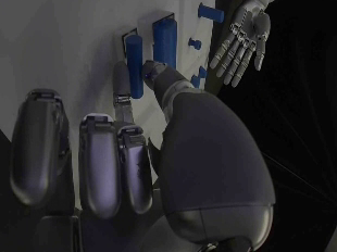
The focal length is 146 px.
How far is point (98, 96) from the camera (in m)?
0.149
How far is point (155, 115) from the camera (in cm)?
24.4
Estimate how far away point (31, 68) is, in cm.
8.7
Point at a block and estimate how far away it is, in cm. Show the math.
Pixel: (162, 34)
Endpoints: (153, 41), (176, 41)
Size in the image = 176 - 153 = 23 px
Real size: about 2.6 cm
Distance from the camera = focal length * real size / size in the image = 146 * 2.6 / 23 = 16.5 cm
